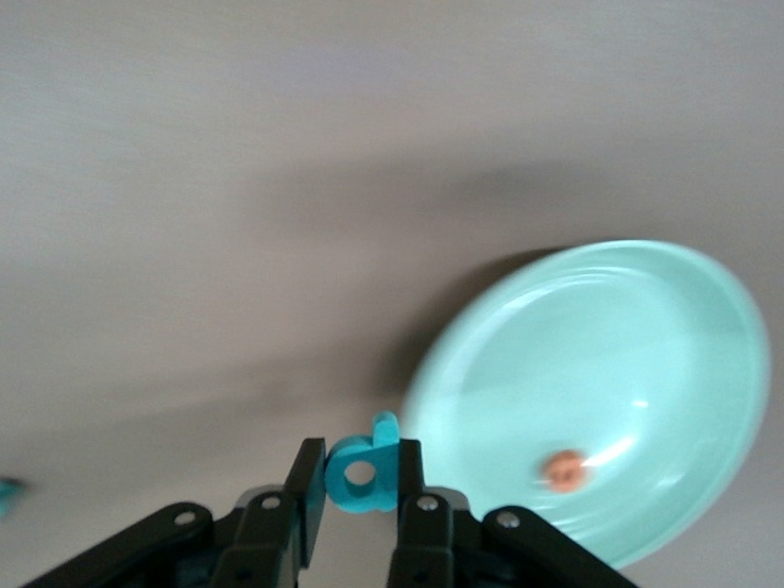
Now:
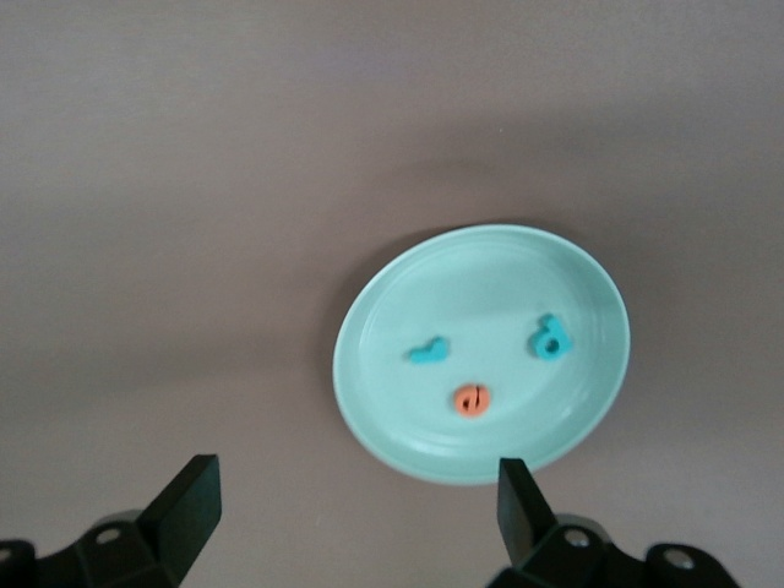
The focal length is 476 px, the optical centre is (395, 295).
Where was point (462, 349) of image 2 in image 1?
[552, 407]
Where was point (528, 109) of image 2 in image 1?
[625, 98]
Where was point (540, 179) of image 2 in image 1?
[639, 184]
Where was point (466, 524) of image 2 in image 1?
out of view
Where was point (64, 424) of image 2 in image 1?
out of view
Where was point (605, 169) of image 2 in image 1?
[711, 168]
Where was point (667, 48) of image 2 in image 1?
out of view
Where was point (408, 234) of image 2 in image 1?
[484, 266]
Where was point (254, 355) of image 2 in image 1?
[282, 449]
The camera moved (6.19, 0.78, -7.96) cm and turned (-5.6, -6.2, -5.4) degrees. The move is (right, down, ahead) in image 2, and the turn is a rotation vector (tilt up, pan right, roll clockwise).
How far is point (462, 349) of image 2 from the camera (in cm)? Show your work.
Same point in image 1: (552, 407)
Lens distortion: small
Without the rotation = (552, 407) rotated by (5.6, 6.2, 5.4) degrees = (598, 379)
Shift in x = 598 - 462 = 136 px
Pixels from centre = 598 - 395 = 203 px
Depth = (focal length * move right - pixels from centre * move ahead) / shift = (476 * 6.19 - 203 * (-7.96)) / 136 = (2946.44 - (-1615.88)) / 136 = 4562.32 / 136 = 33.5 cm
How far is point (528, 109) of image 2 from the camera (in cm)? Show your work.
Same point in image 1: (625, 98)
Lens distortion: small
Without the rotation = (625, 98) rotated by (5.6, 6.2, 5.4) degrees = (728, 54)
Shift in x = 728 - 528 = 200 px
Pixels from centre = 728 - 395 = 333 px
Depth = (focal length * move right - pixels from centre * move ahead) / shift = (476 * 6.19 - 333 * (-7.96)) / 200 = (2946.44 - (-2650.68)) / 200 = 5597.12 / 200 = 28.0 cm
